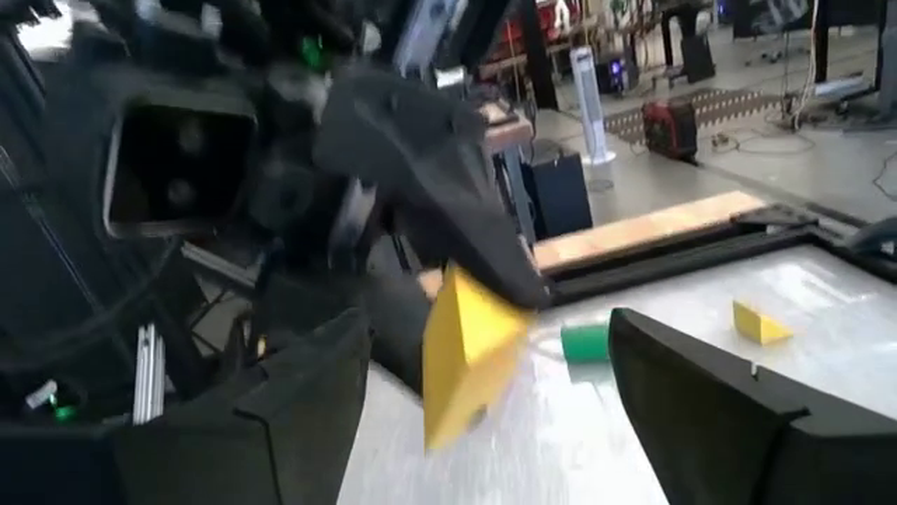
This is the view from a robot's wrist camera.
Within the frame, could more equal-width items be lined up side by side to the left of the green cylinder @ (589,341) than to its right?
Yes.
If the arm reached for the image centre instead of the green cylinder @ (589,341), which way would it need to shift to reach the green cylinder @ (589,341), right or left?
Right.
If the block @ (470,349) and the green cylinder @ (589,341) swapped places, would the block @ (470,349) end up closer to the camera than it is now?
No.
